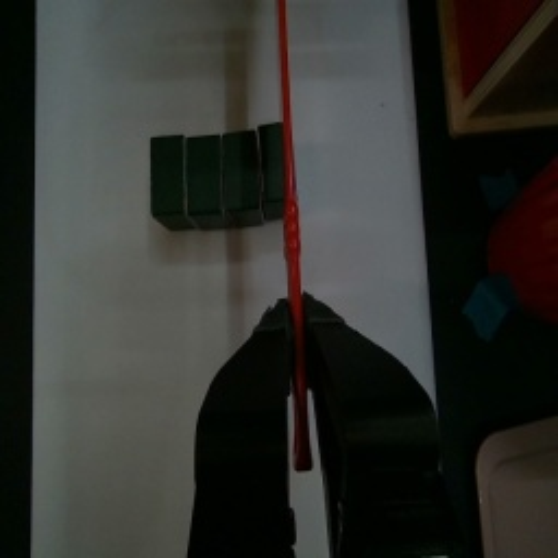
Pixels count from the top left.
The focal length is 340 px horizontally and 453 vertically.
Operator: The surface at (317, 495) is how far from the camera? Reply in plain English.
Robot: The distance between the lens and the surface at (317, 495) is 22.6 cm.
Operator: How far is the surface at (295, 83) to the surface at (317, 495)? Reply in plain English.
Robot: Measured point to point, the surface at (295, 83) and the surface at (317, 495) are 21.7 cm apart.
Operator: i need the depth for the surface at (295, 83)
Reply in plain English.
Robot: The depth of the surface at (295, 83) is 24.8 cm.
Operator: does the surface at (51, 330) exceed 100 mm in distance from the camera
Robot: Yep.
